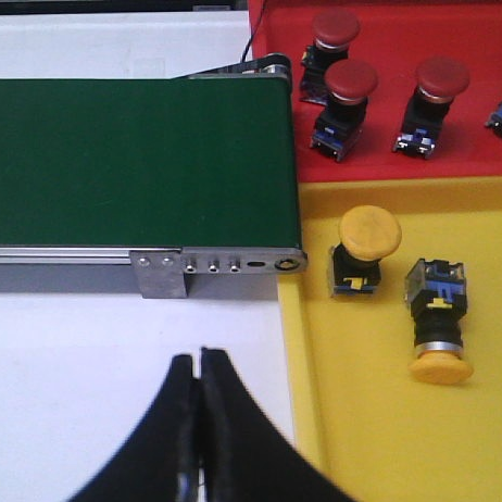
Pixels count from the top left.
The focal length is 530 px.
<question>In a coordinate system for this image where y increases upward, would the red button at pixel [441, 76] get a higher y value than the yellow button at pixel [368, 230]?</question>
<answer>yes</answer>
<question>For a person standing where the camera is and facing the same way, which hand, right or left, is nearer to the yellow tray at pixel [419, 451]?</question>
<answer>right</answer>
